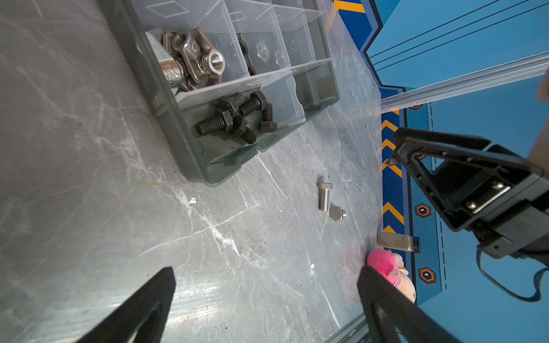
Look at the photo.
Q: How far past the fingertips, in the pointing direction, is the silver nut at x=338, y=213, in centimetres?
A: 24.6
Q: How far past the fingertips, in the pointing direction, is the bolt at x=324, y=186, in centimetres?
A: 23.9
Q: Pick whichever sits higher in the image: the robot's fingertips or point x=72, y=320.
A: the robot's fingertips
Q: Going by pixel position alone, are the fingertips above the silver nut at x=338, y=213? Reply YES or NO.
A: NO
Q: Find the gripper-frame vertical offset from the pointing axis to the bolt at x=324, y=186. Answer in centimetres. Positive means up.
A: -9.9
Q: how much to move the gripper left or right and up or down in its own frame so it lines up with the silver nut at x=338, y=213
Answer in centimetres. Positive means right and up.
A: [14.7, -16.4]
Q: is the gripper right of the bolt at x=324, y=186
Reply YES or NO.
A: NO
